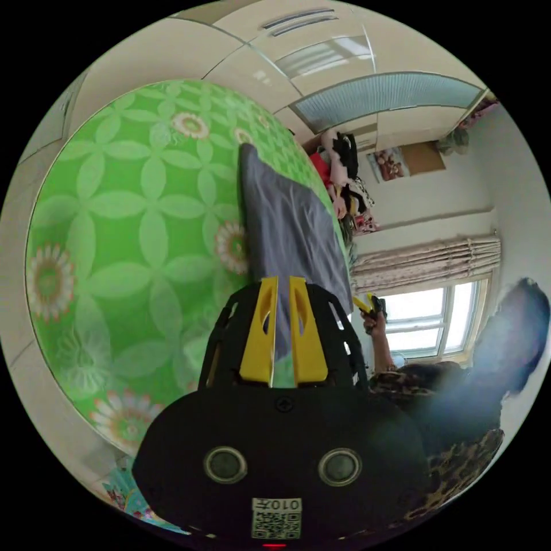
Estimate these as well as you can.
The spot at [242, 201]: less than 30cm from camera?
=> Yes.
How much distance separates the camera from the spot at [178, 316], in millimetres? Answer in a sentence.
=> The spot at [178, 316] appears at a camera distance of 146mm.
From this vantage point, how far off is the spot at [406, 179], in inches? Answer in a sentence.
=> The estimated depth of the spot at [406, 179] from the camera is 53.0in.
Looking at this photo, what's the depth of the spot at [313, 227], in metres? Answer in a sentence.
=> The camera sees the spot at [313, 227] at a depth of 0.430m.
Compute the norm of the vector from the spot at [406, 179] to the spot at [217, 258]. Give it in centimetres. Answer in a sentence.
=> Taking depth into account, the spot at [406, 179] and the spot at [217, 258] are 234.6cm apart.
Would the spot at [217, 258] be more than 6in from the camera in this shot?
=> Yes.
